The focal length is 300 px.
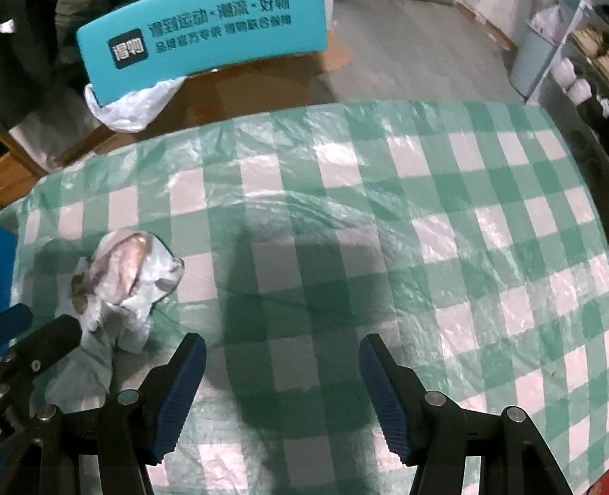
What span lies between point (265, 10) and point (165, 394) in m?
0.427

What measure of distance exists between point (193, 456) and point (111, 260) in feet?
0.490

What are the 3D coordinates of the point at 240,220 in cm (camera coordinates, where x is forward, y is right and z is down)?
(21.5, -4.7, -2.0)

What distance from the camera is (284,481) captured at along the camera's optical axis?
0.152 metres

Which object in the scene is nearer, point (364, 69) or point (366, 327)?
point (366, 327)

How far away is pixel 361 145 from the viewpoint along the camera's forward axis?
22.5 centimetres

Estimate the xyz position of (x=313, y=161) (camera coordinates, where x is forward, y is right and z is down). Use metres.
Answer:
(0.223, 0.007, -0.067)

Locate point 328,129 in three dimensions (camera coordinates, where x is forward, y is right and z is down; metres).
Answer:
(0.226, 0.020, -0.094)

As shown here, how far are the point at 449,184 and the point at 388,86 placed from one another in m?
0.718

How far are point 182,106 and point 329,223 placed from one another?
353 millimetres

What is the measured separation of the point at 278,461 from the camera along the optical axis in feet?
0.522

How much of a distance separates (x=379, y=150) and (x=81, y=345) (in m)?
0.260

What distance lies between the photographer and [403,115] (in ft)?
0.750

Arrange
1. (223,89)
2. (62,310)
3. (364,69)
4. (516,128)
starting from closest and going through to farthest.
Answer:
(62,310) → (516,128) → (223,89) → (364,69)

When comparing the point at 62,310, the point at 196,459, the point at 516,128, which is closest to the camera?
the point at 196,459

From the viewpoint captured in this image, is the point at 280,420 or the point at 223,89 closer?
the point at 280,420

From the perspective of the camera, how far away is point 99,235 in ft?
0.681

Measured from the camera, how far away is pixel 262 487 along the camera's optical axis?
151 mm

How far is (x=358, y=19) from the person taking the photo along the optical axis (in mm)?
956

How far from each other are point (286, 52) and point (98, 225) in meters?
0.335

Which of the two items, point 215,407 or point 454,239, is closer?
point 215,407

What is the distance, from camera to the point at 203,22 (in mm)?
293

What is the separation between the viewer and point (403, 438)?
65 millimetres
